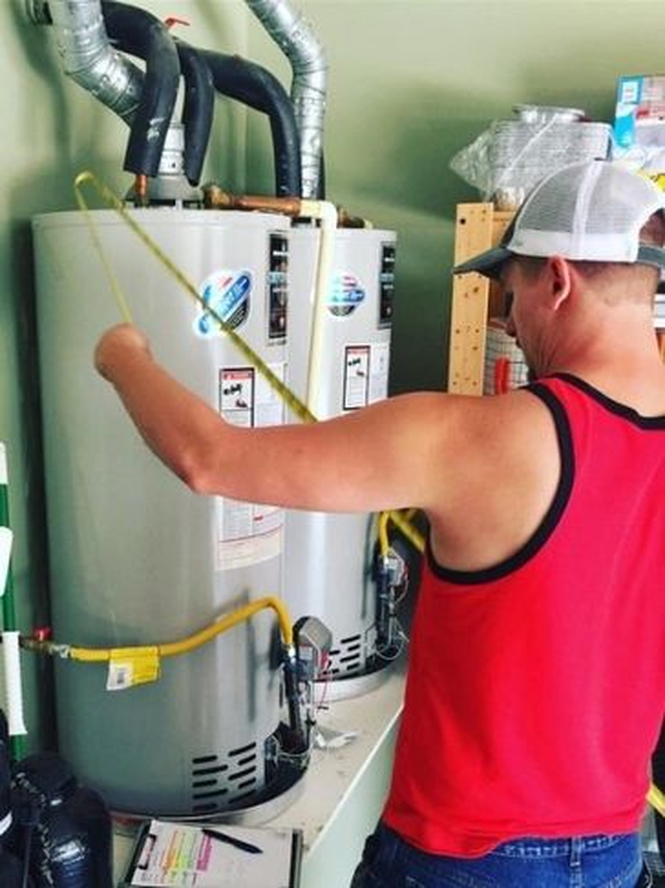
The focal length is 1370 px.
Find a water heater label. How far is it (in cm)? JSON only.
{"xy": [232, 514], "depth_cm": 274.9}
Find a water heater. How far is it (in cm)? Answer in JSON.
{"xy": [154, 516], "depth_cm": 269.5}
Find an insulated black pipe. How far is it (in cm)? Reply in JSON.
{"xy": [267, 103], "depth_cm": 321.2}
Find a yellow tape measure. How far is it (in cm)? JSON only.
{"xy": [198, 298], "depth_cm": 260.0}
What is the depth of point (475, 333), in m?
3.579
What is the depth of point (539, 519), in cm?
211.9
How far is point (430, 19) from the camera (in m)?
3.877
